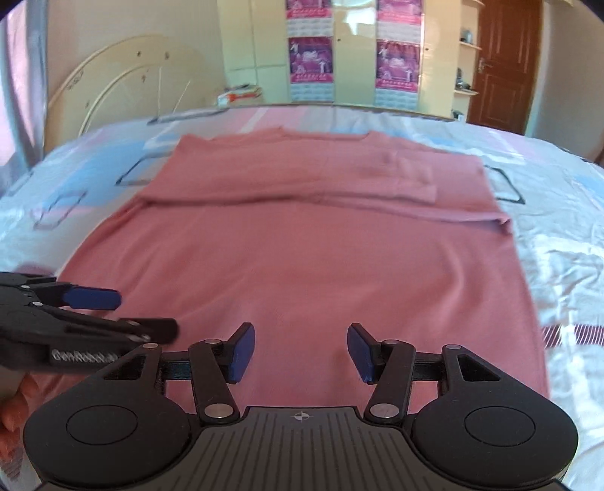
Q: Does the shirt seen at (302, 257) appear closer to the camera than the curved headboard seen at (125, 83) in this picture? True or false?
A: True.
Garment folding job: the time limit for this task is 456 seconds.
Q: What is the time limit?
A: 456 seconds
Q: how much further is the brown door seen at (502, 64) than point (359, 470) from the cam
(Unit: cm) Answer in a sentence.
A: The depth offset of the brown door seen at (502, 64) relative to point (359, 470) is 179.4 cm.
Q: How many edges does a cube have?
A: 12 edges
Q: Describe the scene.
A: A pink piece of clothing is spread out on a bed with a light, patterned cover, with part of it folded over at the far end. Black gripper jaws are in the foreground, and another black device is at the left edge. Cream furniture and a brown door are in the background.
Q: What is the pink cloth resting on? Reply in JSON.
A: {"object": "pink cloth", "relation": "on", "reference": "bed"}
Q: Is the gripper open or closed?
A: The gripper in the foreground is open.
